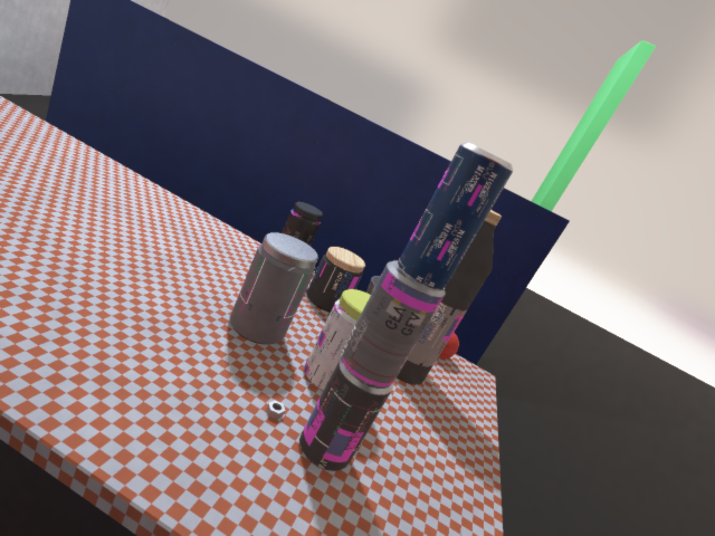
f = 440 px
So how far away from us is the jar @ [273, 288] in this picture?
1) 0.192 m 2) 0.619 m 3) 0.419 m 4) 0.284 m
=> 2)
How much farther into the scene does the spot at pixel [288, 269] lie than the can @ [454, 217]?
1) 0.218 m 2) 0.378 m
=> 1)
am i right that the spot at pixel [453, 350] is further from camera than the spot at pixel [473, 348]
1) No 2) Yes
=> 1)
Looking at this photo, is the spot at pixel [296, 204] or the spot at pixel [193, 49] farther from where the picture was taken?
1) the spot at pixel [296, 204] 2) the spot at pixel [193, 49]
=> 2)
